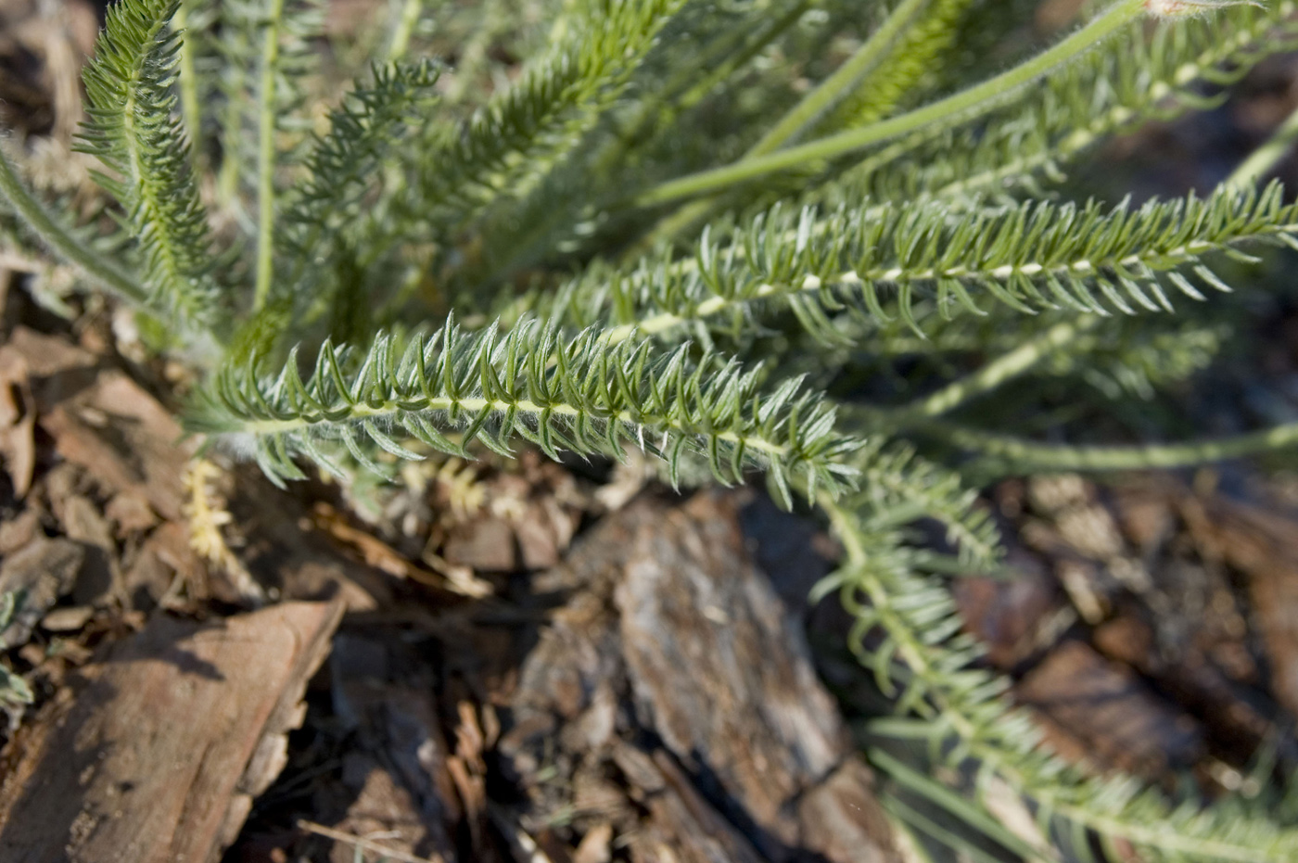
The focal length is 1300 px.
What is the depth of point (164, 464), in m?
0.17
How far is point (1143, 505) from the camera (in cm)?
26.1
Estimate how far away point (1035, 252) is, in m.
0.14
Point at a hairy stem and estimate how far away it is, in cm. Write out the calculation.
Location: (992, 373)
Endpoints: (888, 422), (1100, 318)
Apparent size = sqrt((1100 - 888)**2 + (422 - 318)**2) = 236 px
Physical size ~ 3.6 cm
Depth = focal length * physical size / apparent size = 1300 * 3.6 / 236 = 19.8 cm
